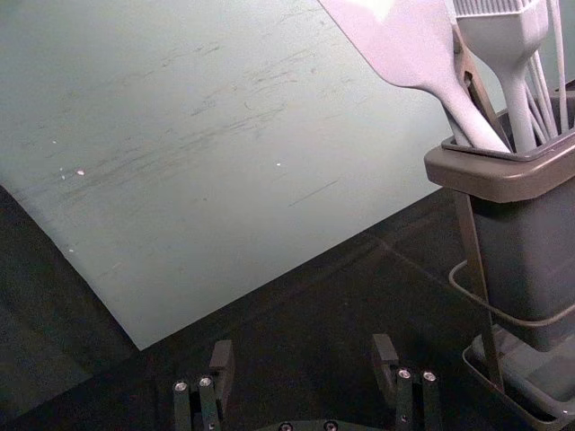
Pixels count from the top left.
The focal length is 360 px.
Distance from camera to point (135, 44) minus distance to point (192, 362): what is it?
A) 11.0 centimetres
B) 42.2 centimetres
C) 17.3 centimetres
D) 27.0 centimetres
A) 11.0 centimetres
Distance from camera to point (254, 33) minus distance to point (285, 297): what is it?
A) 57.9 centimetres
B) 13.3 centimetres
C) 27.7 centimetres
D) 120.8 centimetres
B) 13.3 centimetres
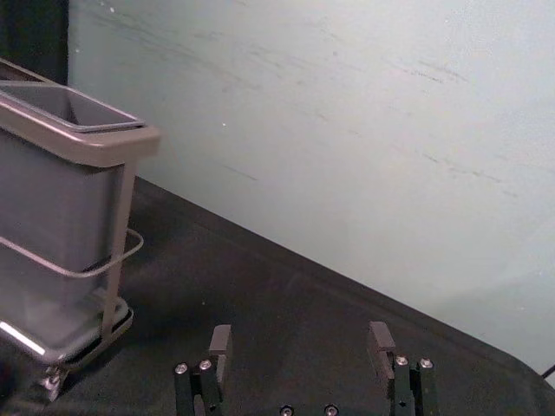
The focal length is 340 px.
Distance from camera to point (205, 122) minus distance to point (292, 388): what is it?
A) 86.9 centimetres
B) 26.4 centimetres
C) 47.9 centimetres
C) 47.9 centimetres
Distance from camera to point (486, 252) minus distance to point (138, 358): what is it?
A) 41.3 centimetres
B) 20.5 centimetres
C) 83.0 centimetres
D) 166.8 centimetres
A) 41.3 centimetres
